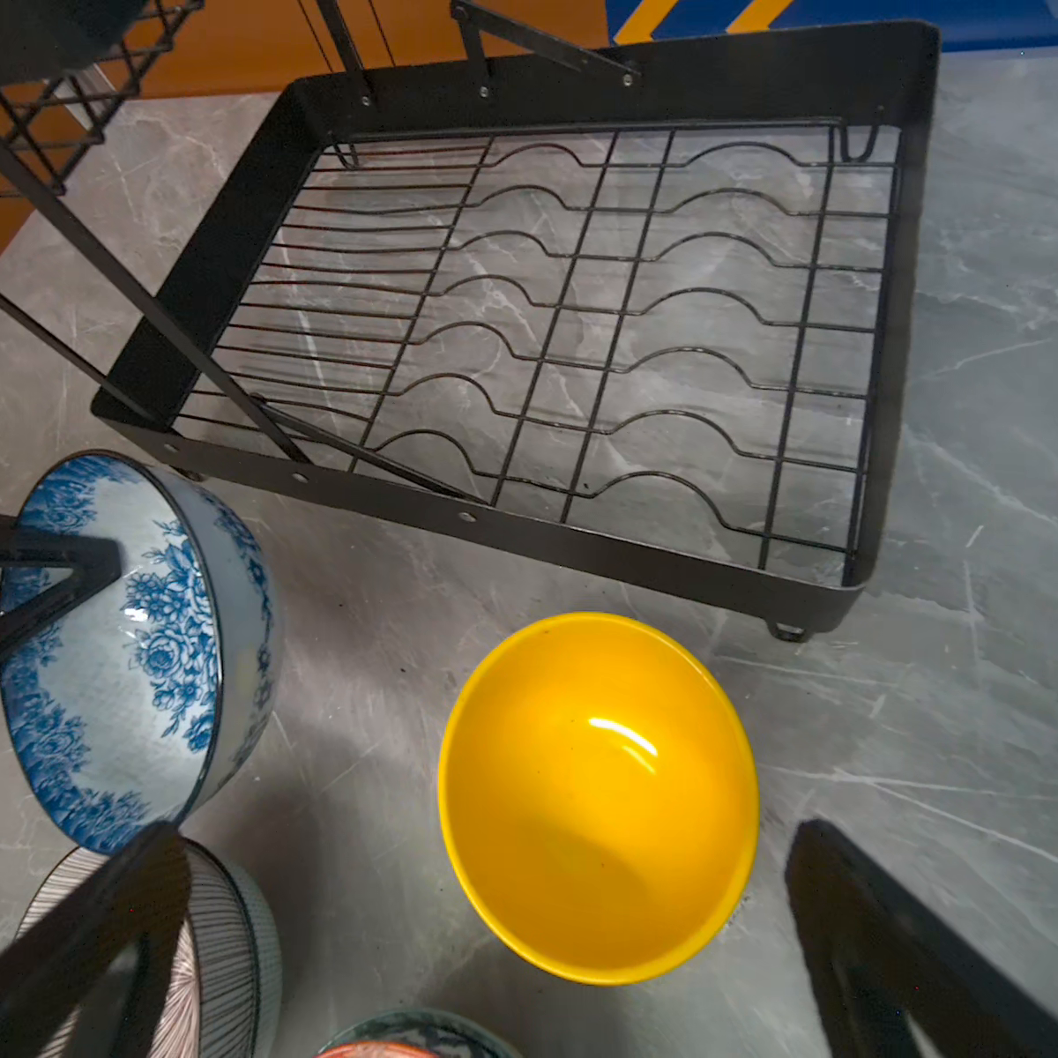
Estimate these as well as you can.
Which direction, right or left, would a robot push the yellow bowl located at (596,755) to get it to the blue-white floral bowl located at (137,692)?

left

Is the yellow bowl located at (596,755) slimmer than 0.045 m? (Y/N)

N

